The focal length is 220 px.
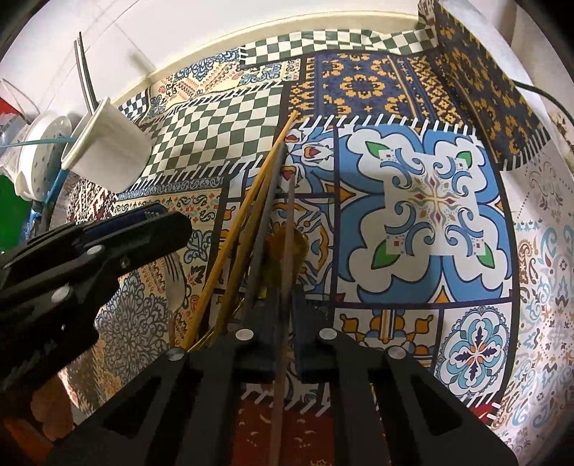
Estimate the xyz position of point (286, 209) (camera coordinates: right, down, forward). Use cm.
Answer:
(0.4, -1.8, 14.5)

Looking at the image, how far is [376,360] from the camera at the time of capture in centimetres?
6.6

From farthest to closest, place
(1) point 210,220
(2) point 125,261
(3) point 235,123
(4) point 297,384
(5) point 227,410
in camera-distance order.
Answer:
(3) point 235,123
(1) point 210,220
(4) point 297,384
(2) point 125,261
(5) point 227,410

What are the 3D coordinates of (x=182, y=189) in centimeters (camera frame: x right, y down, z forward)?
(-8.9, -4.3, 18.3)

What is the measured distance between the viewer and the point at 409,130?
13.6 cm

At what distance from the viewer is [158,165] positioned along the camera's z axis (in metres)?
0.21

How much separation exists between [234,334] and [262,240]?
6.6cm

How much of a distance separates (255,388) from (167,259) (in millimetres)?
121

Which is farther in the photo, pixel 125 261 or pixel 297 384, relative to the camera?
pixel 297 384

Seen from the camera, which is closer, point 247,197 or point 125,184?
point 247,197

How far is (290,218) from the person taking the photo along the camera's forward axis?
13.8 cm

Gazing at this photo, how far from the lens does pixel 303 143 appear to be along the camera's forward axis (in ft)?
0.51

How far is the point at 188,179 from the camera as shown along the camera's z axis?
7.26 inches

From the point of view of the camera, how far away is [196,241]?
0.533 feet

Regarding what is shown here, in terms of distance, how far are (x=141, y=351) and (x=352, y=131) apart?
0.26m

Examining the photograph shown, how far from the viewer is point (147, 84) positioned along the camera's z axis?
0.25 metres

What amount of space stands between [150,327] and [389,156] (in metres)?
0.23

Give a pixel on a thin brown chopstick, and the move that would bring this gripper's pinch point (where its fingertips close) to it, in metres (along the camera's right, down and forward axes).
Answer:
(287, 229), offset (0.003, -0.041, 0.003)
